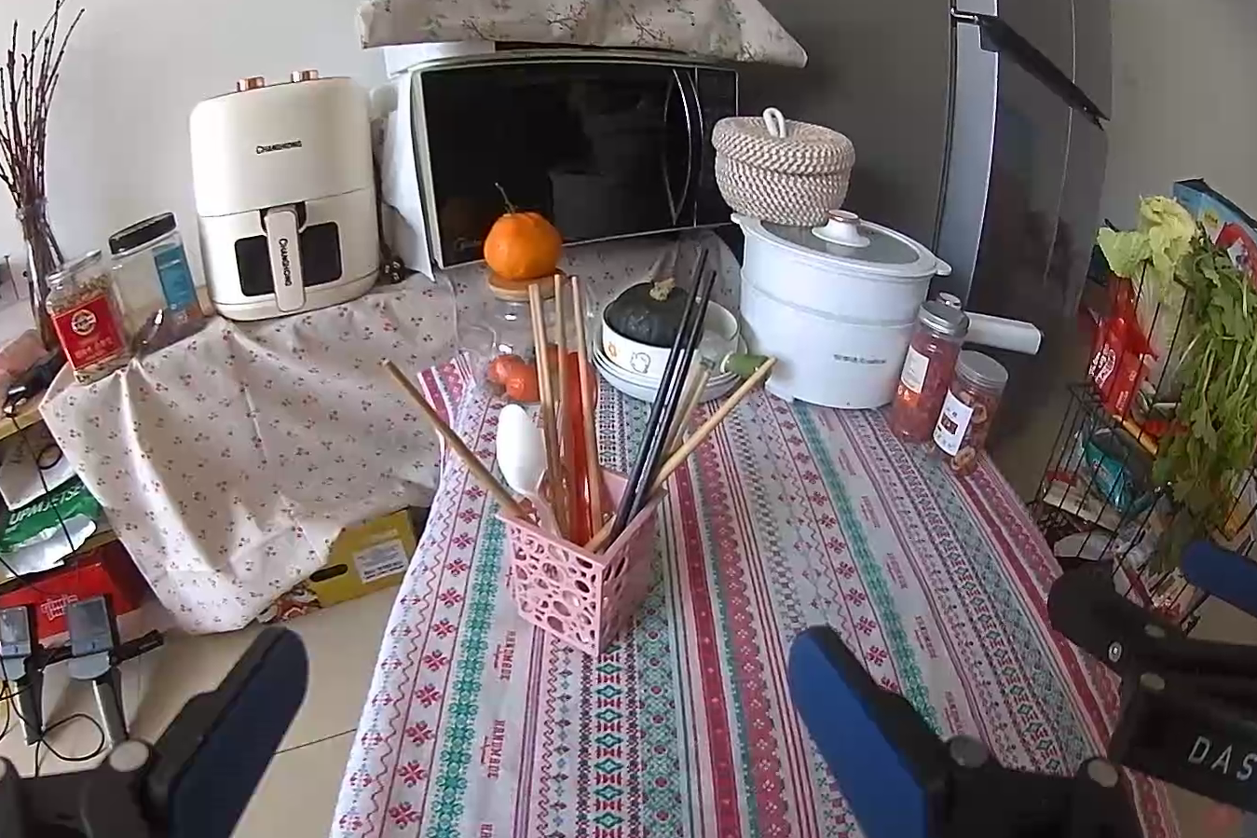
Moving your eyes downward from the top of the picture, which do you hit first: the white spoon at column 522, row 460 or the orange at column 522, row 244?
the orange
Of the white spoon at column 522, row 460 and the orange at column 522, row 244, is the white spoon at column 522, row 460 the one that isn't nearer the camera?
no
